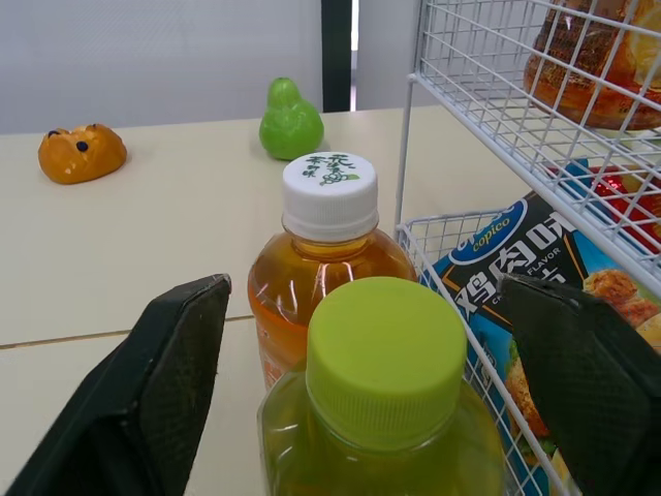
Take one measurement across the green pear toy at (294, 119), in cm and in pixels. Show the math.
True size ≈ 6.8 cm
Edges: (261, 119), (321, 119)
Apparent size = 321 - 261 = 60 px
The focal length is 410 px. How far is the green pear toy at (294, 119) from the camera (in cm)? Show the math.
Distance from the camera = focal length * true size / apparent size = 410 * 6.8 / 60 = 46.5 cm
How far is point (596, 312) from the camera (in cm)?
7.1
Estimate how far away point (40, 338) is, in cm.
27.0
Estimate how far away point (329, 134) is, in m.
0.527
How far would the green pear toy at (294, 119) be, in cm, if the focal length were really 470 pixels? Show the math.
Distance from the camera = focal length * true size / apparent size = 470 * 6.8 / 60 = 53.3 cm
